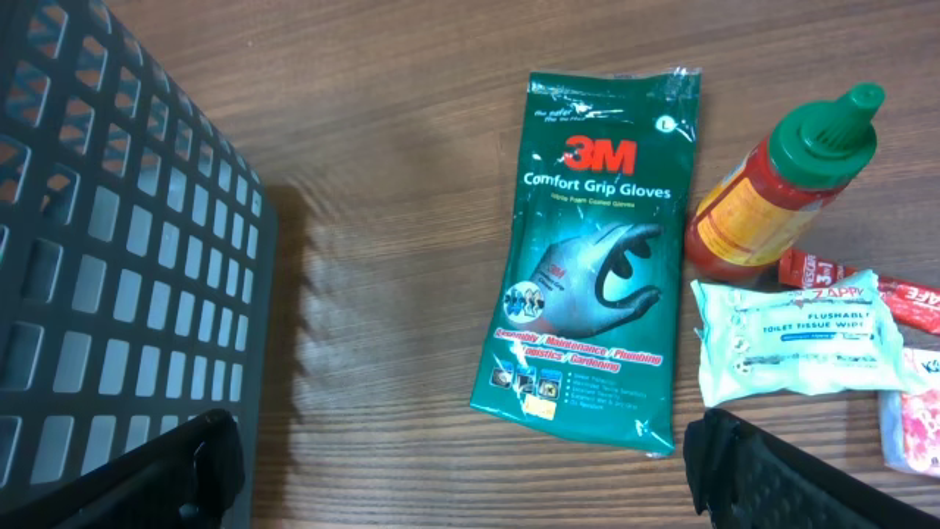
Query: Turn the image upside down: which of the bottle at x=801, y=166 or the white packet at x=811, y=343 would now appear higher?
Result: the white packet
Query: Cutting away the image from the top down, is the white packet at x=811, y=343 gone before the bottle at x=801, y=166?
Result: no
